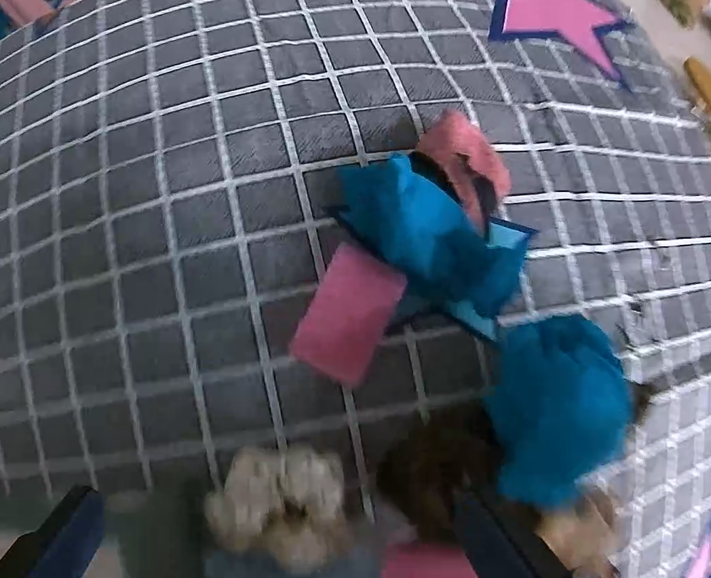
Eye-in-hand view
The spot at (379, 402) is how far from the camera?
26.5 cm
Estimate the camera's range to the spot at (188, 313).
27.2 cm
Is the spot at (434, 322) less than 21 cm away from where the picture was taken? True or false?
false
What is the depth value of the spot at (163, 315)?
27.1 cm
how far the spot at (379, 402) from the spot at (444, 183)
14.9 cm
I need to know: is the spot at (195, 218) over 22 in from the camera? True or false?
false
